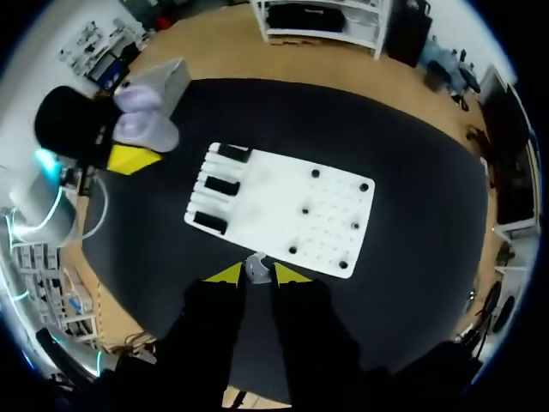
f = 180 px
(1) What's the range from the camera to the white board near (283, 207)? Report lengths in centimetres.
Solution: 27.7cm.
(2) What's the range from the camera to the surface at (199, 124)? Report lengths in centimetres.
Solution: 35.1cm.
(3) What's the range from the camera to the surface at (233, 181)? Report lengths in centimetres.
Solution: 30.1cm.
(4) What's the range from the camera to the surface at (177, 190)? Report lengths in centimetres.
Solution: 33.0cm.
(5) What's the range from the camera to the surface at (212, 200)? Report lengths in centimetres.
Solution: 30.4cm.
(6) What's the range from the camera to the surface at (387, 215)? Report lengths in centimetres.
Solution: 24.3cm.
